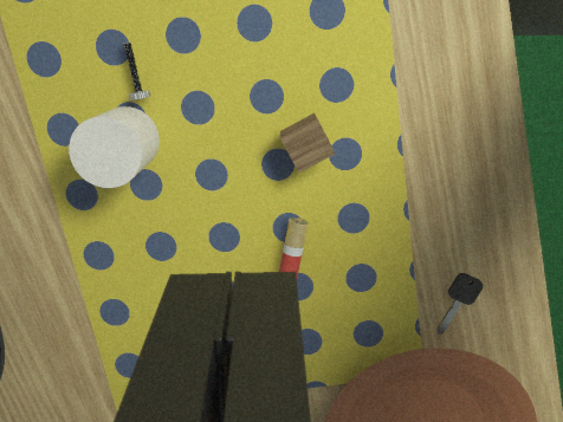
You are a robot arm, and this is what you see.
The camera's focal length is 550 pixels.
How distant is the spot at pixel <312, 114> from the bolt at <135, 75>, in mm? Number only.
=> 122
Can you tell how far the battery at <293, 245> is from the camera, in mm? Number only.
=> 396
Of the two, the key at <460, 297> and the cube at <306, 142>, which is closest to the camera?
=> cube
How far away from the viewer does the spot at pixel <312, 114> sit, in mm? Number only.
=> 379
What's the depth to the bolt at <135, 75>, in mm? Number only.
=> 367
100 mm: is the cylinder at <114, 147> farther than that from the camera? True or false?
=> true
